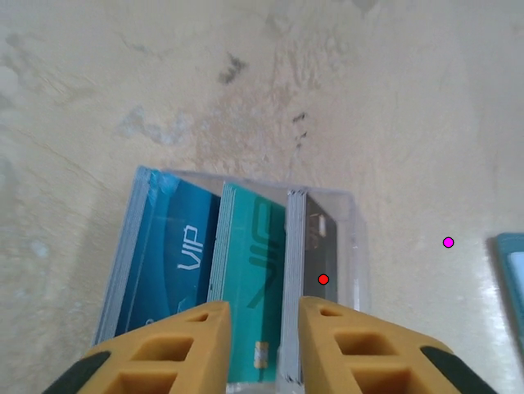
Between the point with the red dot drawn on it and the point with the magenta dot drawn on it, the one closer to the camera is the point with the red dot drawn on it.
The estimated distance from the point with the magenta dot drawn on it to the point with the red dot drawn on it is 9.4cm.
